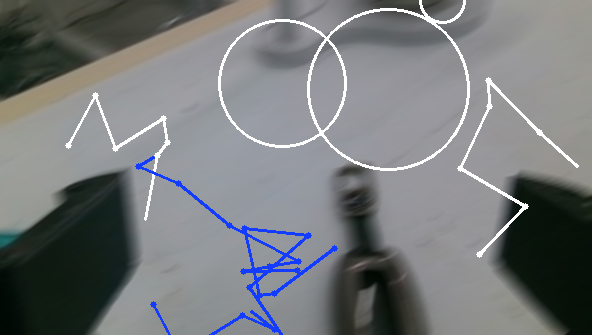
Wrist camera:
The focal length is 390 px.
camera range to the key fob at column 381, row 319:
7 in.
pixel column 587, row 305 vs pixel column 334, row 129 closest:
Pixel column 587, row 305.
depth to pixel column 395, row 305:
7 in.
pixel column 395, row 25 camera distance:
14 in.
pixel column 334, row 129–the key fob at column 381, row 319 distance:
6 in.
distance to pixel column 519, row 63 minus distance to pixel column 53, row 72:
-44 in.
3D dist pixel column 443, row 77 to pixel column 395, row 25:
3 in.
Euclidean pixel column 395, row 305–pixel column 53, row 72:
65 in.
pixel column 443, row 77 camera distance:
13 in.
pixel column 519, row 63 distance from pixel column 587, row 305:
13 in.
